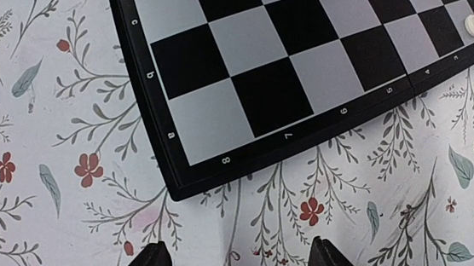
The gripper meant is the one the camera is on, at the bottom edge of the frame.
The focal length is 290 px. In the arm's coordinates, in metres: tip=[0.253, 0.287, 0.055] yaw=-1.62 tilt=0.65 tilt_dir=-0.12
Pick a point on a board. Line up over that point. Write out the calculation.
Board: pixel (143, 101)
Spot straight below the gripper: (232, 228)
Error right in the image ~ -0.042 m
Error up in the image ~ 0.063 m
Image right, in the arm's axes = (cos(yaw), sin(yaw)) = (cos(-1.62), sin(-1.62)) = (-0.049, -0.999)
Image up, in the arm's axes = (-sin(yaw), cos(yaw)) = (0.999, -0.049)
Move = error right * image right + error up * image up = -0.042 * (-0.049, -0.999) + 0.063 * (0.999, -0.049) = (0.065, 0.039) m
Goal = tip + move = (0.253, 0.287) + (0.065, 0.039) = (0.318, 0.326) m
Distance to move = sqrt(0.065**2 + 0.039**2) = 0.076 m
Lined up before moving (within 0.02 m)? 0.076 >= 0.02, so no
